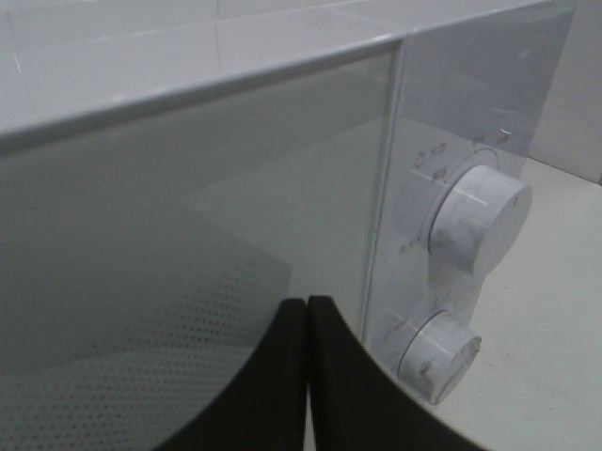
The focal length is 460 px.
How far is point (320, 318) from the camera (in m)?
0.102
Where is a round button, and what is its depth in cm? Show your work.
Location: (480, 220)
Opposite edges: (456, 266), (503, 173)
Apparent size = √((503 - 456)² + (266 - 173)²) = 104 px
Physical size ≈ 3.6 cm
Distance from the camera = focal length × physical size / apparent size = 460 × 3.6 / 104 = 15.9 cm
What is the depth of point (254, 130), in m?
0.091
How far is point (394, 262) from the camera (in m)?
0.156
